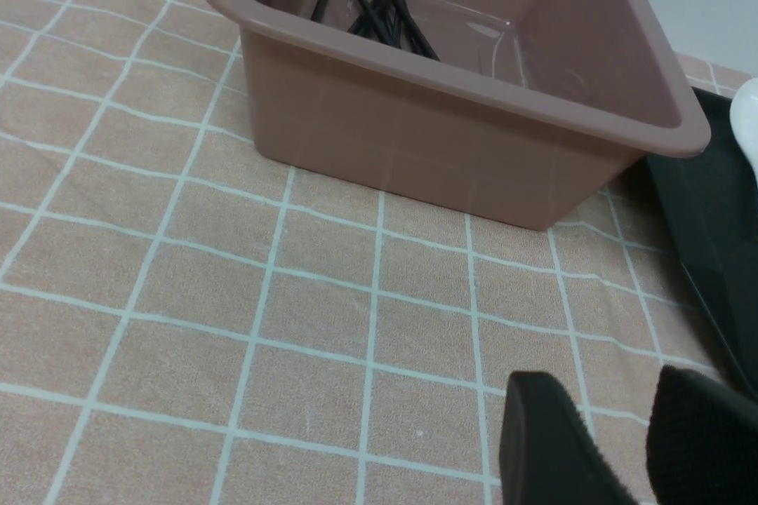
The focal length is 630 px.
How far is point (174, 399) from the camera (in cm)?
21.5
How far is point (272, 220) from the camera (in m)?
0.28
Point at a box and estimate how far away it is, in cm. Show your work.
Position in the image: (434, 153)
Edges: (249, 115), (705, 115)
Size in the image = 705 - 249 = 456 px
Physical size: about 19.3 cm
Depth = focal length * physical size / size in the image = 630 * 19.3 / 456 = 26.7 cm
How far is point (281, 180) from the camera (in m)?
0.30
